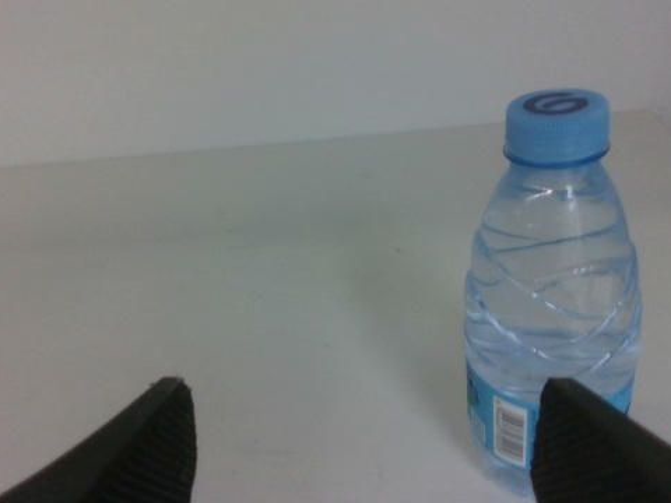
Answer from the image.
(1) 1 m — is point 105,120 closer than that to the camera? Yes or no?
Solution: yes
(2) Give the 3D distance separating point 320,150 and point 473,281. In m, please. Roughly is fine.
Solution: I'd say 0.40 m.
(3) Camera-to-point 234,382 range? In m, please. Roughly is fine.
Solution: Maybe 0.35 m.
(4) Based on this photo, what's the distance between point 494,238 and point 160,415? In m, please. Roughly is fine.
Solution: ~0.14 m
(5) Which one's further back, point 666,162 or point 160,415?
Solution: Point 666,162 is further.
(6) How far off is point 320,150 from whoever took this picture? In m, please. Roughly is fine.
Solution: Depth: 0.61 m.
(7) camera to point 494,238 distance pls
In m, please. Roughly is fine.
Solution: 0.21 m, roughly.
